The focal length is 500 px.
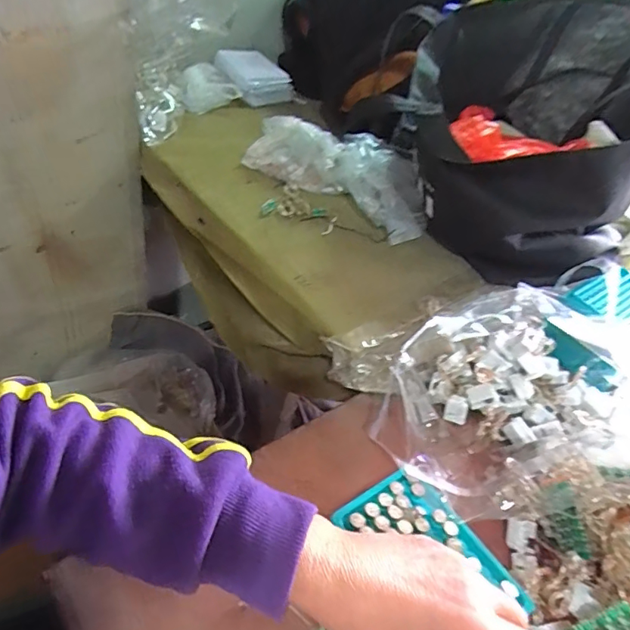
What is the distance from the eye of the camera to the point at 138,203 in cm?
81.2

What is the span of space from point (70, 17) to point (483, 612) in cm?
73.2

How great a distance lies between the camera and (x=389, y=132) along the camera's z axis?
85.9cm

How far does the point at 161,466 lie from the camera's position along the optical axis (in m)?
0.280

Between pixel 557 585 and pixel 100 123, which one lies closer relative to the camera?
pixel 557 585

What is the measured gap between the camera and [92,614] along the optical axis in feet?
1.052

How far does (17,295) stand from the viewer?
69.6cm

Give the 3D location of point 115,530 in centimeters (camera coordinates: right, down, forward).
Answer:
(-10.7, 11.5, 25.6)

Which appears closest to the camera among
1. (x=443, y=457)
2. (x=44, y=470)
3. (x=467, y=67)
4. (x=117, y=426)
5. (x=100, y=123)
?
(x=44, y=470)

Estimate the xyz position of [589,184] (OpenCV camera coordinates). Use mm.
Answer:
(269, -129, 518)

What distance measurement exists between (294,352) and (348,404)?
0.118m

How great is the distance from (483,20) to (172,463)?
2.444 feet

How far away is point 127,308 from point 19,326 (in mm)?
197

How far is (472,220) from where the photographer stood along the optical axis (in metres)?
0.619

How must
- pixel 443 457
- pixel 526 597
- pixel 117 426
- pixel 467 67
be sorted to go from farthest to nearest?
pixel 467 67
pixel 443 457
pixel 526 597
pixel 117 426

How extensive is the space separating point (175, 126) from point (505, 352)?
622mm

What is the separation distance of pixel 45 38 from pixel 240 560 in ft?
2.067

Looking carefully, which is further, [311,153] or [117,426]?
[311,153]

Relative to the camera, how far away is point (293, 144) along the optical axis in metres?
0.737

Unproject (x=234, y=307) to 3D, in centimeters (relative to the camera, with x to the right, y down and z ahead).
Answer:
(-11.0, -1.0, 66.1)

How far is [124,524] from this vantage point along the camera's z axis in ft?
0.841

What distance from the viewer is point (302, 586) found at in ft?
0.859

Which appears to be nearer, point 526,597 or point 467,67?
point 526,597
